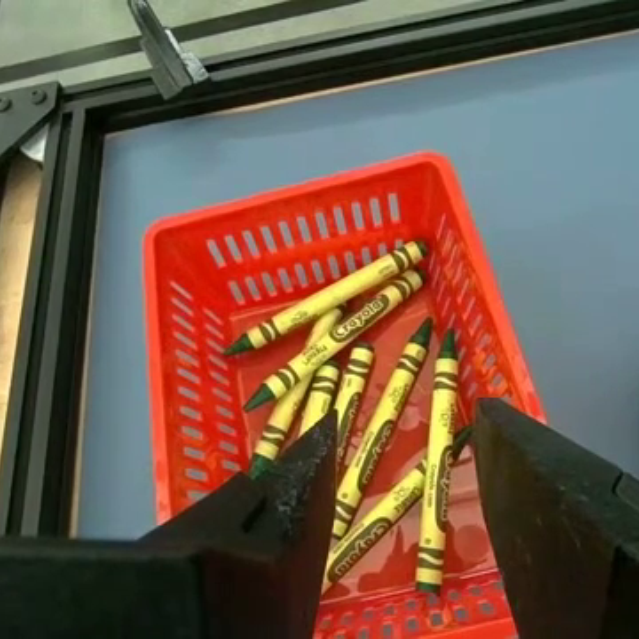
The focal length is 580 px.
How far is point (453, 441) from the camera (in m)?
0.211
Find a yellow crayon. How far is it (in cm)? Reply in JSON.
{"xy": [355, 375], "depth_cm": 22.6}
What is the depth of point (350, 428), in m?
0.220
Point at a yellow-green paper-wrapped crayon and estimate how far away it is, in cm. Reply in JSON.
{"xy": [446, 375], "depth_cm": 21.5}
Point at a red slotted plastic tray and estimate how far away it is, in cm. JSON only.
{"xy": [240, 254], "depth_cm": 22.8}
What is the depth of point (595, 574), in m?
0.062
